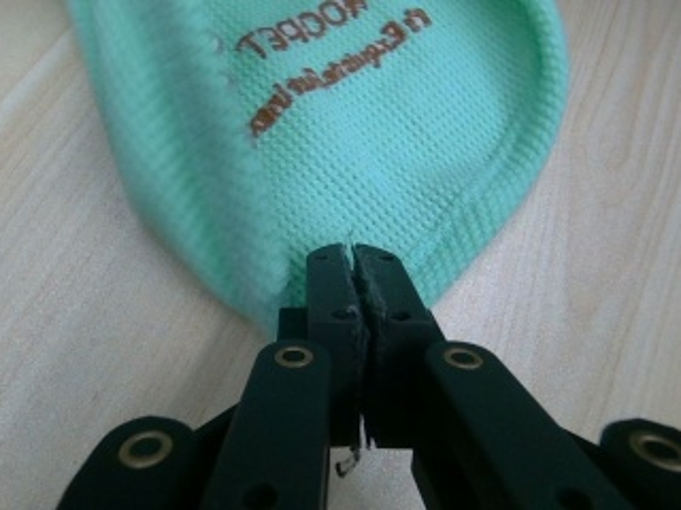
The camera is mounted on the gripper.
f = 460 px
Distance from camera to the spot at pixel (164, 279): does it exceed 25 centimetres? No
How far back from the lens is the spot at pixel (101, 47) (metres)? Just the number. 0.095
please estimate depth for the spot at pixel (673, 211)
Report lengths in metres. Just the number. 0.151
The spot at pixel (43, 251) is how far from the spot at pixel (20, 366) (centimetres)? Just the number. 2.7
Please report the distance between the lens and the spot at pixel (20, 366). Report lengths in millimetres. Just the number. 96
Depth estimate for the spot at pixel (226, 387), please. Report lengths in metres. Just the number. 0.105
